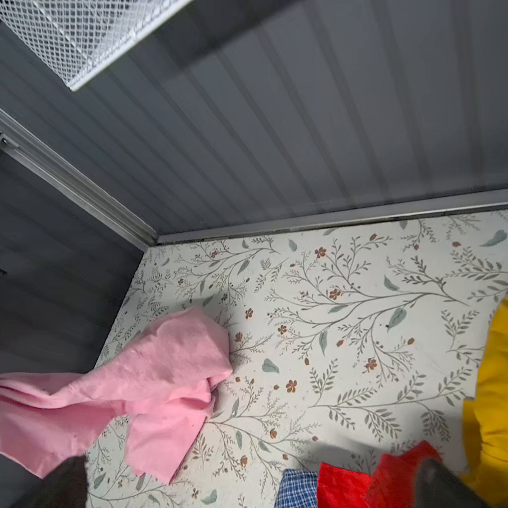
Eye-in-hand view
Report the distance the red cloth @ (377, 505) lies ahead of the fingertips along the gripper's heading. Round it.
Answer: 0.09 m or so.
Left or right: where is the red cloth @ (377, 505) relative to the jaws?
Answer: Confirmed: right.
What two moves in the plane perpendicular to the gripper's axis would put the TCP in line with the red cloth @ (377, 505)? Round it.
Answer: It's 0.10 m to the right and 0.16 m down in the gripper's frame.
